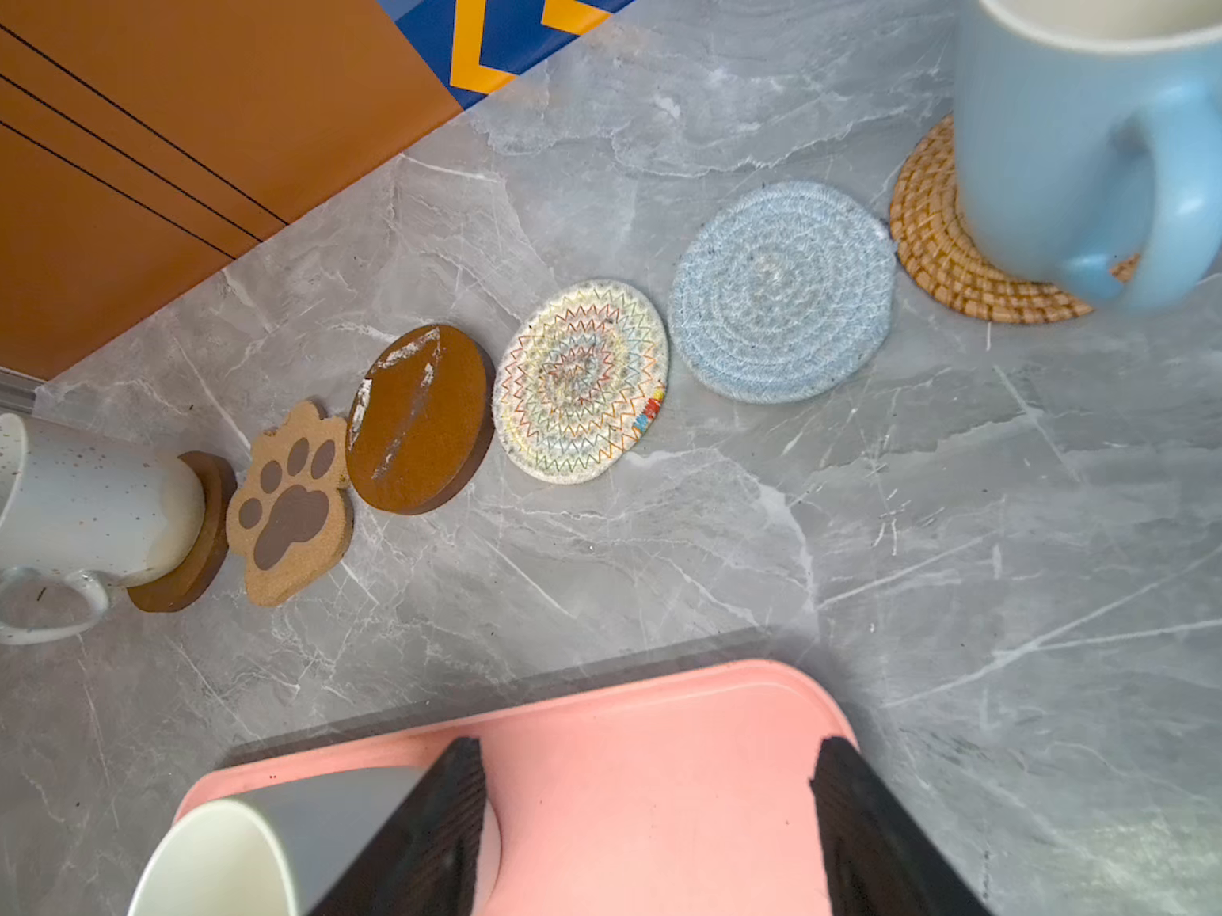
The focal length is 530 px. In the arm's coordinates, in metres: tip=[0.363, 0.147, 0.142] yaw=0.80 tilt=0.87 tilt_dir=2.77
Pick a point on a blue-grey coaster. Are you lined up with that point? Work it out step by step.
Blue-grey coaster: pixel (788, 265)
Where the gripper would land if lowered straight down: (786, 698)
Error right in the image ≈ 0.015 m
Error up in the image ≈ 0.175 m
Image right, in the arm's axes = (cos(yaw), sin(yaw)) = (cos(0.80), sin(0.80)) = (0.697, 0.717)
Image up, in the arm's axes = (-sin(yaw), cos(yaw)) = (-0.717, 0.697)
Move = error right × image right + error up × image up = 0.015 × (0.697, 0.717) + 0.175 × (-0.717, 0.697) = (-0.115, 0.133) m
Goal = tip + move = (0.363, 0.147) + (-0.115, 0.133) = (0.248, 0.280) m
Distance to move = √((-0.115)² + 0.133²) = 0.176 m
Lined up (within 0.02 m)? 0.176 ≥ 0.02, so no
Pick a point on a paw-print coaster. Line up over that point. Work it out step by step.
Paw-print coaster: pixel (291, 512)
Where the gripper would land if lowered straight down: (786, 698)
Error right in the image ≈ -0.306 m
Error up in the image ≈ 0.096 m
Image right, in the arm's axes = (cos(yaw), sin(yaw)) = (cos(0.80), sin(0.80)) = (0.697, 0.717)
Image up, in the arm's axes = (-sin(yaw), cos(yaw)) = (-0.717, 0.697)
Move = error right × image right + error up × image up = -0.306 × (0.697, 0.717) + 0.096 × (-0.717, 0.697) = (-0.282, -0.152) m
Goal = tip + move = (0.363, 0.147) + (-0.282, -0.152) = (0.081, -0.005) m
Distance to move = √((-0.282)² + (-0.152)²) = 0.320 m
Lined up before the move (within 0.02 m)? 0.320 ≥ 0.02, so no
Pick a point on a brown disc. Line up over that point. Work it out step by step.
Brown disc: pixel (418, 420)
Where the gripper would land if lowered straight down: (786, 698)
Error right in the image ≈ -0.200 m
Error up in the image ≈ 0.136 m
Image right, in the arm's axes = (cos(yaw), sin(yaw)) = (cos(0.80), sin(0.80)) = (0.697, 0.717)
Image up, in the arm's axes = (-sin(yaw), cos(yaw)) = (-0.717, 0.697)
Move = error right × image right + error up × image up = -0.200 × (0.697, 0.717) + 0.136 × (-0.717, 0.697) = (-0.237, -0.049) m
Goal = tip + move = (0.363, 0.147) + (-0.237, -0.049) = (0.126, 0.098) m
Distance to move = √((-0.237)² + (-0.049)²) = 0.242 m
Lined up before the move (within 0.02 m)? 0.242 ≥ 0.02, so no
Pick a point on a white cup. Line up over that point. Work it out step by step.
White cup: pixel (65, 506)
Where the gripper would land if lowered straight down: (786, 698)
Error right in the image ≈ -0.380 m
Error up in the image ≈ 0.090 m
Image right, in the arm's axes = (cos(yaw), sin(yaw)) = (cos(0.80), sin(0.80)) = (0.697, 0.717)
Image up, in the arm's axes = (-sin(yaw), cos(yaw)) = (-0.717, 0.697)
Move = error right × image right + error up × image up = -0.380 × (0.697, 0.717) + 0.090 × (-0.717, 0.697) = (-0.329, -0.210) m
Goal = tip + move = (0.363, 0.147) + (-0.329, -0.210) = (0.034, -0.063) m
Distance to move = √((-0.329)² + (-0.210)²) = 0.390 m
Lined up before the move (within 0.02 m)? 0.390 ≥ 0.02, so no
